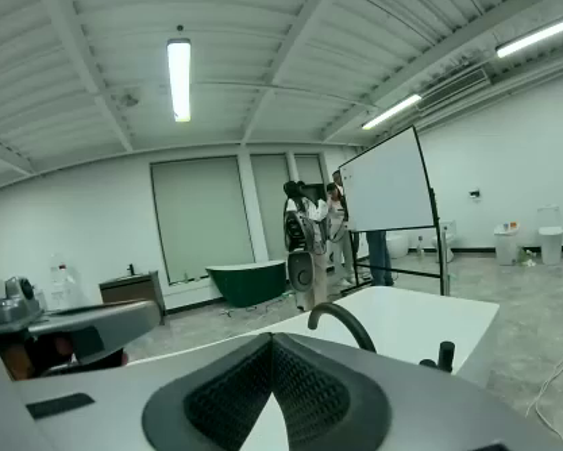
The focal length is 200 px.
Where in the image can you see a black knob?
(444,354)

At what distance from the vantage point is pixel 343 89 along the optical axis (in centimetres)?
411.1

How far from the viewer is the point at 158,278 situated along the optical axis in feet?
13.627

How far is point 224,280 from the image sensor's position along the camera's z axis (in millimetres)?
4063

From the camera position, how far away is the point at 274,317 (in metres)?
3.530

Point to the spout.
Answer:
(344, 316)

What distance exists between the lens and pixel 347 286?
3829mm

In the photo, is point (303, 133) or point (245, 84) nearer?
point (245, 84)

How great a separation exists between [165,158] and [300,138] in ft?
12.182

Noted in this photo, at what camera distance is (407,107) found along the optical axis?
4.623 metres

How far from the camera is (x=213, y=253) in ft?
16.017

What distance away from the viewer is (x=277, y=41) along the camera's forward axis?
2655mm

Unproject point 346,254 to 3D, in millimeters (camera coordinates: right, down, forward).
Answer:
(1329, 592, 4077)

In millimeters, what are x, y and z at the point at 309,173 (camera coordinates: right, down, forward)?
(870, -1584, 6102)

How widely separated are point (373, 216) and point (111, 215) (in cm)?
546.6

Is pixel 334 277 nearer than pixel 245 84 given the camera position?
No

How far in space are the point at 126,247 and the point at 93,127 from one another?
2740 mm

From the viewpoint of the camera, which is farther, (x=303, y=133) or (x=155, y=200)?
(x=303, y=133)

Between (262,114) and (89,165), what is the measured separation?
4.390m
